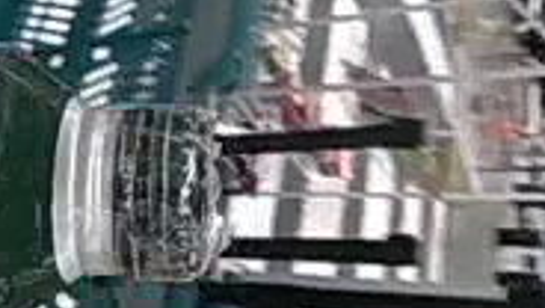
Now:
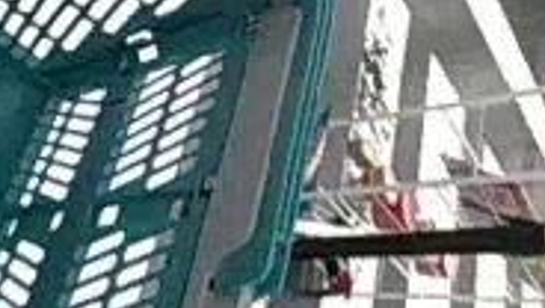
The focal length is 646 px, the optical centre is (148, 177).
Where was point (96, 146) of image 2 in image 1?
[86, 4]
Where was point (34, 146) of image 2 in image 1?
[25, 6]
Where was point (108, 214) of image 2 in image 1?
[100, 52]
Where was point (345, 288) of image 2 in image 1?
[253, 188]
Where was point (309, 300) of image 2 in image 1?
[223, 197]
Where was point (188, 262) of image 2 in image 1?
[171, 76]
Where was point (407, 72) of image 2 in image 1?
out of view
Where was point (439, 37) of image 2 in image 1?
out of view
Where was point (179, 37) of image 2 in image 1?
out of view
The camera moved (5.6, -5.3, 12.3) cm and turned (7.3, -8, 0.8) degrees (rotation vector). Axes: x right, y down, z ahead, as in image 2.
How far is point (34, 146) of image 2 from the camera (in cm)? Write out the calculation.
Same point in image 1: (25, 6)
Lens distortion: small
With the camera's turn undone = (25, 6) rotated by (-7.3, 8, -0.8) degrees = (117, 95)
Parallax in x = 117 - 34 = 83 px
Pixels from centre = 117 - 148 = -31 px
Depth = (focal length × move right - pixels from centre × move ahead) / parallax = (646 × 5.6 - (-31) × 12.3) / 83 = (3617.6 - (-381.3)) / 83 = 3998.9 / 83 = 48.2 cm
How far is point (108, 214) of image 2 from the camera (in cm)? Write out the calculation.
Same point in image 1: (100, 52)
Lens distortion: small
With the camera's turn undone = (100, 52) rotated by (-7.3, 8, -0.8) degrees = (189, 136)
Parallax in x = 189 - 108 = 81 px
Pixels from centre = 189 - 148 = 41 px
Depth = (focal length × move right - pixels from centre × move ahead) / parallax = (646 × 5.6 - 41 × 12.3) / 81 = (3617.6 - 504.3) / 81 = 3113.3 / 81 = 38.4 cm
